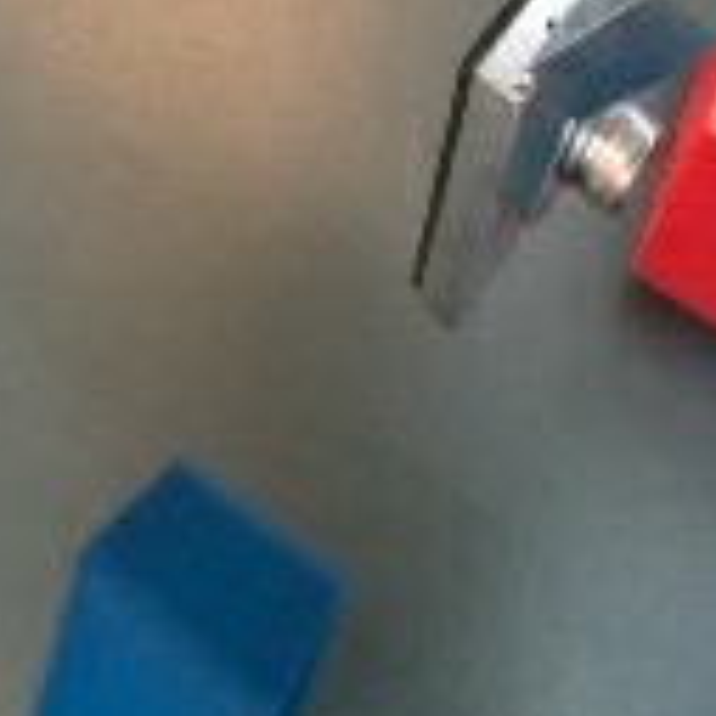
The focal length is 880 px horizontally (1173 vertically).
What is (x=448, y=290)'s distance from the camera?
0.14m

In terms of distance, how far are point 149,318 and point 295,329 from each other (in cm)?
3.8

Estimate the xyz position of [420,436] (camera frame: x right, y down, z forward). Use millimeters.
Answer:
(14, 14, 219)

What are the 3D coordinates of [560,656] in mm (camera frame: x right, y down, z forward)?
(43, 48, 207)

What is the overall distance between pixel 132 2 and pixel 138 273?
0.07 meters

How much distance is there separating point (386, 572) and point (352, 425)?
0.03 m

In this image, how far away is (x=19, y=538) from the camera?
206mm

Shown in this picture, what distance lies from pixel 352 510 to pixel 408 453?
0.056 ft

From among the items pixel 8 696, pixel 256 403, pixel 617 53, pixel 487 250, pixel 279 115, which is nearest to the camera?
pixel 617 53

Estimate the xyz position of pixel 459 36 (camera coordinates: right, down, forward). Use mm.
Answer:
(28, -69, 253)

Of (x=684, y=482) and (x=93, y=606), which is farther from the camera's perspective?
(x=684, y=482)

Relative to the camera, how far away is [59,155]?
236 mm

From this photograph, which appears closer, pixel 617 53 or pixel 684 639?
pixel 617 53

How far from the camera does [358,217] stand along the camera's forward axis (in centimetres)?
23.5

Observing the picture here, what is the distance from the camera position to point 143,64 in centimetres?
24.6

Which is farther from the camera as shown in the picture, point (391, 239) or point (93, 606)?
point (391, 239)

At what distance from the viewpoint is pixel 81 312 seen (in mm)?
223

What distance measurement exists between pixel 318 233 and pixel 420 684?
0.09 metres

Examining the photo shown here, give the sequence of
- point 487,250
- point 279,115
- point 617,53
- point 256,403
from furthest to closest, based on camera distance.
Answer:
point 279,115 > point 256,403 > point 487,250 > point 617,53

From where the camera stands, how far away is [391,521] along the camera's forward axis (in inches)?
8.38

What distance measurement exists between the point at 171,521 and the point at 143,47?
0.499ft

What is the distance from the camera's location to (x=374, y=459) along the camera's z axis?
21.7cm

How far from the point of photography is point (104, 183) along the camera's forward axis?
234mm
